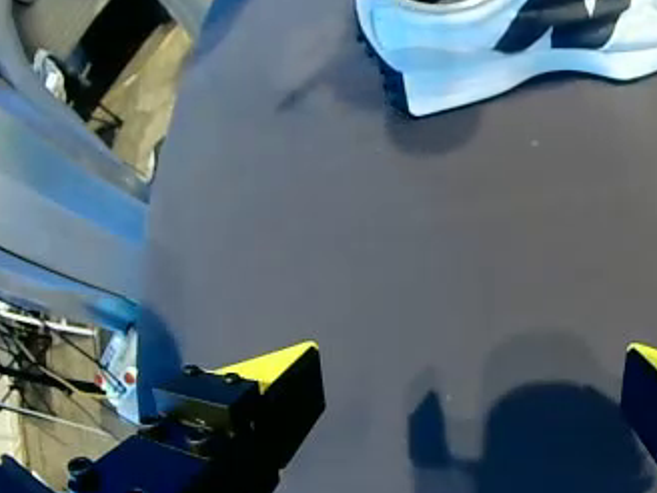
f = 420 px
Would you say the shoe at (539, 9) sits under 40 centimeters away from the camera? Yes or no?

Yes

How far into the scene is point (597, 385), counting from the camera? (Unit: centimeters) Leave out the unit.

19

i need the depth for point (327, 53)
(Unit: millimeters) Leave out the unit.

356

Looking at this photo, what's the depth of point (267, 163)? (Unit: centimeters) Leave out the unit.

34

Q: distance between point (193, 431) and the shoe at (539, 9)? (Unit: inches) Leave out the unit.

10

